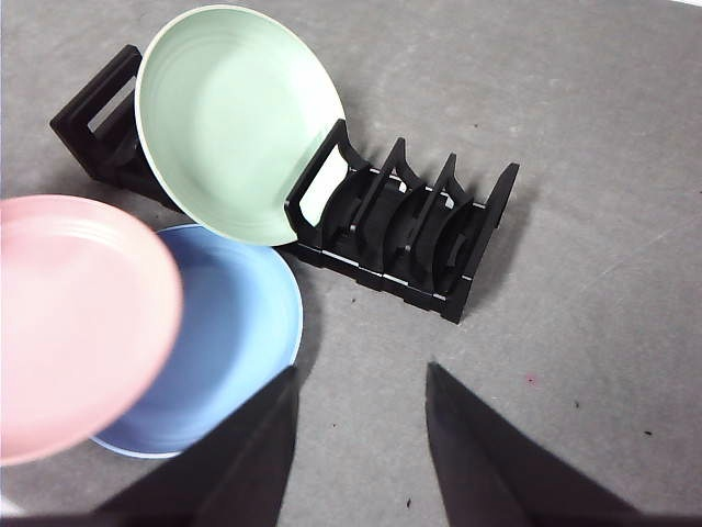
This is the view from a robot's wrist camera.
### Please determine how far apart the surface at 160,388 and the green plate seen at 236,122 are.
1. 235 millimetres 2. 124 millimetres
1

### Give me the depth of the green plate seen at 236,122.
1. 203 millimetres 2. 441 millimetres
2

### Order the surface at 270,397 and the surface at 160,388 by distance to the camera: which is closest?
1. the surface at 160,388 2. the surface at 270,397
2

